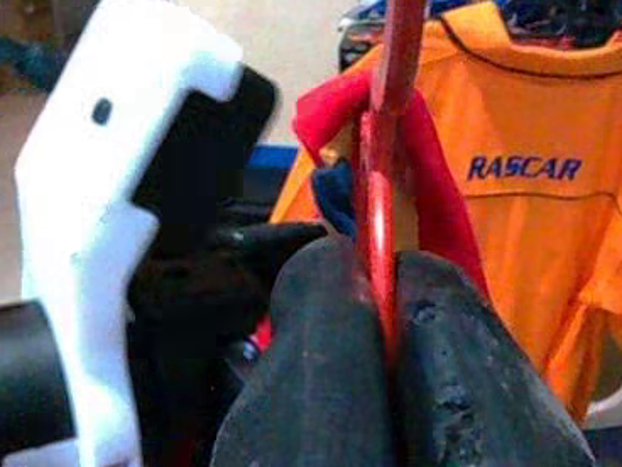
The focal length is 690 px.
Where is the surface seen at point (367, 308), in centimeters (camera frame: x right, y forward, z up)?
(0.6, 7.6, -0.8)

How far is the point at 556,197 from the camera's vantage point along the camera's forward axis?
2.278 ft

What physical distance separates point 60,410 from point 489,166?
578mm

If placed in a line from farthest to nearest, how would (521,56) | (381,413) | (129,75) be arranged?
(521,56) → (129,75) → (381,413)

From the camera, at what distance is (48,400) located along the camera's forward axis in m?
0.141

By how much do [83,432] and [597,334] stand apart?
72.7cm

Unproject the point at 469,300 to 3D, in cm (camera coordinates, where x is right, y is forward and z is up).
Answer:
(1.8, 7.6, -0.7)

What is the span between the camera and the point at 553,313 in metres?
0.749

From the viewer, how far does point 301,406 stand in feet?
0.207

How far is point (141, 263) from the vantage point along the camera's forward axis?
0.470 ft

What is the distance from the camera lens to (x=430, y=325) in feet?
0.235

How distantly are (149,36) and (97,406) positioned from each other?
0.073 metres

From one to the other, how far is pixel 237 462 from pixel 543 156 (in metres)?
0.663

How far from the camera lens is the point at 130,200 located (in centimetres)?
12.7

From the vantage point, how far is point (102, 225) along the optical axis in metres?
0.126

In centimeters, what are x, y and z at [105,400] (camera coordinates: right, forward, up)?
(-4.1, 13.9, -3.3)

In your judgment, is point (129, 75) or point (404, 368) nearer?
point (404, 368)

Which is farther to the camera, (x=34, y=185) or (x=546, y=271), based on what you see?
(x=546, y=271)

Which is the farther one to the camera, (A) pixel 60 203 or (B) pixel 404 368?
(A) pixel 60 203

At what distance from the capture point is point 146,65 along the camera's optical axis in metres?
0.122

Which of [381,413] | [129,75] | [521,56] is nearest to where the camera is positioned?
[381,413]

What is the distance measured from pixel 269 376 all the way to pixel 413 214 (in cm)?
6.5
